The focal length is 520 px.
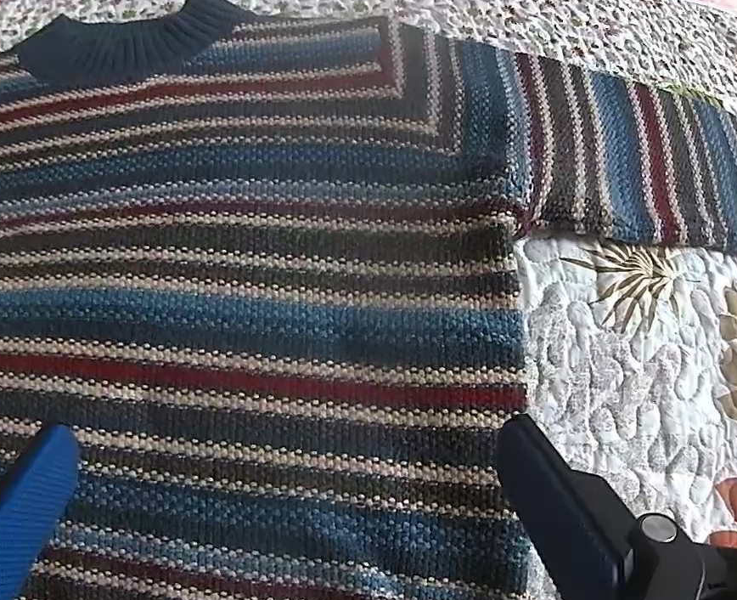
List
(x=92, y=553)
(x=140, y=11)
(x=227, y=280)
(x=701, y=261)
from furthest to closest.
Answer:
(x=140, y=11) > (x=701, y=261) > (x=227, y=280) > (x=92, y=553)

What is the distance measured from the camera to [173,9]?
364 millimetres

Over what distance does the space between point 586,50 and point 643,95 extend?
0.068m

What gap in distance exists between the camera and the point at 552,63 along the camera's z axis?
35.9 cm

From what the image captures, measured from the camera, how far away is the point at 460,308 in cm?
26.8

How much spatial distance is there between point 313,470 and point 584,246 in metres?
0.206

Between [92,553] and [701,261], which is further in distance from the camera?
[701,261]

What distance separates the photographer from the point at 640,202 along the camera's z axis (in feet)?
1.029

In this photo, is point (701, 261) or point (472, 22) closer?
point (701, 261)

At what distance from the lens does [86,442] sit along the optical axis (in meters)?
0.223

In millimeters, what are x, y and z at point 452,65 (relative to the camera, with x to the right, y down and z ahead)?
(64, -163, 341)

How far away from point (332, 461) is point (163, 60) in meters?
0.295

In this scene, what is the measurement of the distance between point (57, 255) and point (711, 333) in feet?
1.337

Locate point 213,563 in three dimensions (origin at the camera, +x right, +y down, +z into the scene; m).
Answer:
(-0.066, 0.121, 0.209)

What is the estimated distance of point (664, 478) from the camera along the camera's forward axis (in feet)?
0.829

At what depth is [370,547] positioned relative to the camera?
22.0 centimetres

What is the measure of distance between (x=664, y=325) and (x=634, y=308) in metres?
0.024

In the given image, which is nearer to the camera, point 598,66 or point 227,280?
point 227,280

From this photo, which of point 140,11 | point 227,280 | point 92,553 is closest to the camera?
point 92,553

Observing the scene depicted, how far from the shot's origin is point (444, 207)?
0.942ft

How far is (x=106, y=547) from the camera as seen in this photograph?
0.666 ft

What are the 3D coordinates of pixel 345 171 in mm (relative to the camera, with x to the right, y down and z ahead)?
(-12, -75, 299)

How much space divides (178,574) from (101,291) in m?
0.152
